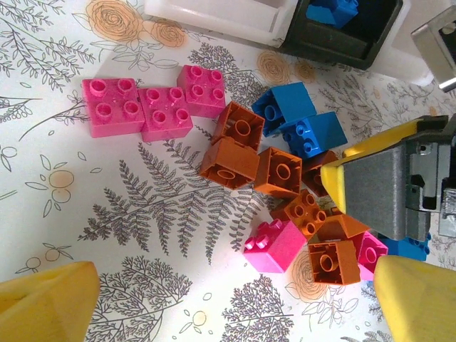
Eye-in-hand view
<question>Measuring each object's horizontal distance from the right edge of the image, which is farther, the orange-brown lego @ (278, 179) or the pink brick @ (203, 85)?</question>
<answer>the pink brick</answer>
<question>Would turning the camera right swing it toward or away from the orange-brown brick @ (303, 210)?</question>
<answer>toward</answer>
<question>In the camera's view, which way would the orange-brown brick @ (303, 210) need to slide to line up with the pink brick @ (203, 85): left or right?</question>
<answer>left</answer>
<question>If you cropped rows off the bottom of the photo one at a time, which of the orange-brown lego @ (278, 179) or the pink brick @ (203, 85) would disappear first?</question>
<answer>the orange-brown lego</answer>
